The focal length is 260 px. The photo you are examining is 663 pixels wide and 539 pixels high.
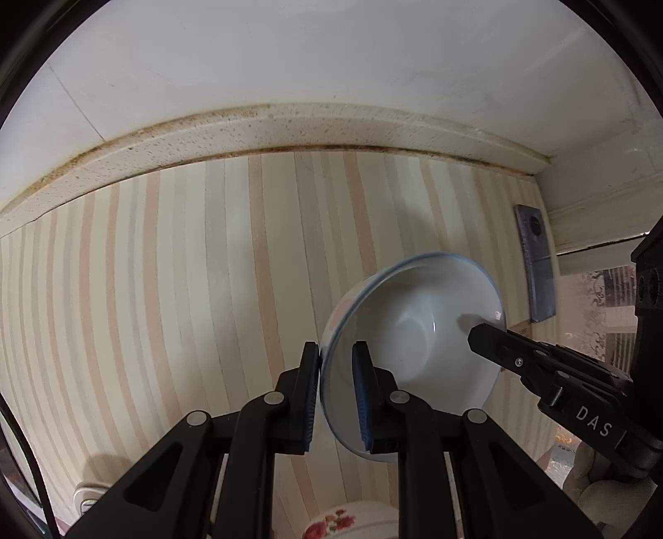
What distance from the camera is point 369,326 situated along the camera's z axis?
15.3 cm

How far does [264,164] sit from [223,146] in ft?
0.14

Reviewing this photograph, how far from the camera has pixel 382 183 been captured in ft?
0.72

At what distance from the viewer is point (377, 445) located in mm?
63

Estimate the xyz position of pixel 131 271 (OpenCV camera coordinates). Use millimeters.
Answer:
(-165, -9, 160)

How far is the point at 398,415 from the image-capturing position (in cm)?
6.9

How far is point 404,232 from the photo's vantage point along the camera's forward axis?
21.8 cm

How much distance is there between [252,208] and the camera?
0.19 metres

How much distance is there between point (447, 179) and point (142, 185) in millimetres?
306

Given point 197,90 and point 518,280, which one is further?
point 518,280

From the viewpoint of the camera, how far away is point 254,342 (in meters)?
0.18

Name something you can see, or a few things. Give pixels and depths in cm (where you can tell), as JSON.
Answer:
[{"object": "striped table", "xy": [186, 270], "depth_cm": 17.3}, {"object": "floral dish", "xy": [343, 520]}]

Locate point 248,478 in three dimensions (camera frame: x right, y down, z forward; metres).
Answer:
(-0.020, 0.046, 0.043)

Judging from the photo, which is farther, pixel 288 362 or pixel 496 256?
pixel 496 256

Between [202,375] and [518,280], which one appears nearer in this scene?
[202,375]

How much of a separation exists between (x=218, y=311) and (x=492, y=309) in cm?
19.8

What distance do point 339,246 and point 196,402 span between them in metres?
0.17

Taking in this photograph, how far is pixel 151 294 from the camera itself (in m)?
0.16
